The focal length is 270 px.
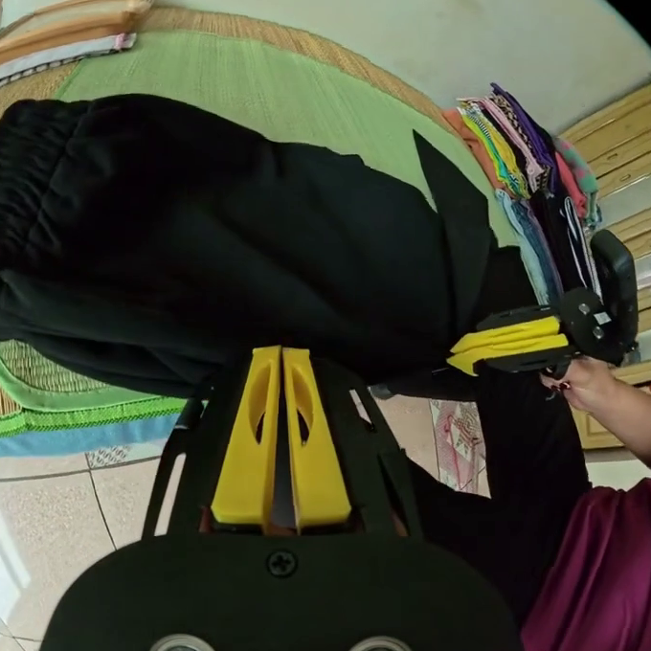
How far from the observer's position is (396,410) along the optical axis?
4.462ft

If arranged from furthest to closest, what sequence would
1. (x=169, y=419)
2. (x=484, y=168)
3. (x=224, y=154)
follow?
(x=484, y=168), (x=224, y=154), (x=169, y=419)

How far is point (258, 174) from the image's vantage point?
34.2cm

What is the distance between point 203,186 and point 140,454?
2.917 ft

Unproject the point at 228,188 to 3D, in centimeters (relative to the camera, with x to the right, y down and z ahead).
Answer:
(-11.8, -18.1, 31.0)

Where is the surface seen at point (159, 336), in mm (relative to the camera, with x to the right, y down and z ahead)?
(-143, 6, 203)

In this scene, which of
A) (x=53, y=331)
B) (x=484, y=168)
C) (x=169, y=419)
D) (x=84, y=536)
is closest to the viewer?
(x=53, y=331)

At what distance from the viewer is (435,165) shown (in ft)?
2.445

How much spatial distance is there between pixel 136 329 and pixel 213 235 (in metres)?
0.141

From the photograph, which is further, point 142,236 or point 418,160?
point 418,160

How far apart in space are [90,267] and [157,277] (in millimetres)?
69

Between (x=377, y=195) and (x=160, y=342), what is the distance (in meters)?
0.394

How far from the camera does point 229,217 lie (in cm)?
30.1

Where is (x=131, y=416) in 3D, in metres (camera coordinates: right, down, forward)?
(-0.179, 0.082, 0.197)

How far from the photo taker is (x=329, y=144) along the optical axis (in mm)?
496

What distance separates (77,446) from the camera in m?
0.177

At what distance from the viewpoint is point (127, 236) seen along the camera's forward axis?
0.222 metres

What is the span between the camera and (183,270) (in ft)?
0.823

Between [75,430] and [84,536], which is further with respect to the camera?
[84,536]

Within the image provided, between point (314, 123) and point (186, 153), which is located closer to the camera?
point (186, 153)

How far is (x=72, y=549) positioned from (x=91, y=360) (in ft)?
3.425

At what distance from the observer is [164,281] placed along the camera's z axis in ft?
0.766

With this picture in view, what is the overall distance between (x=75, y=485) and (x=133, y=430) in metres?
0.845
